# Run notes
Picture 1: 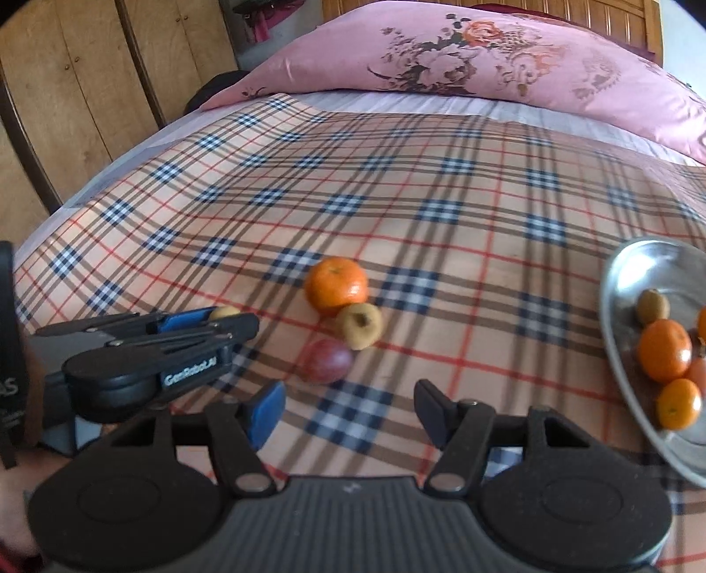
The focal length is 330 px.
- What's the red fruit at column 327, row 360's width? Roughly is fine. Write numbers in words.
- One inch
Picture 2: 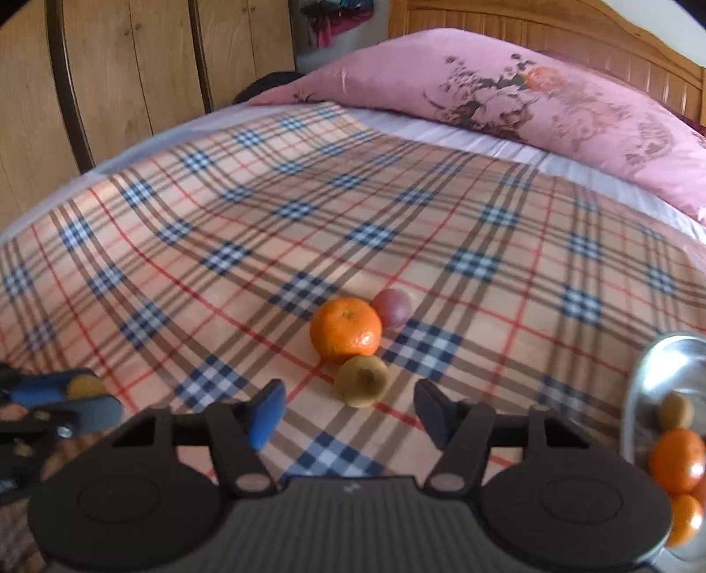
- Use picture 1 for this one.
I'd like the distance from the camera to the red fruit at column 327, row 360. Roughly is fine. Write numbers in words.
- Seven inches
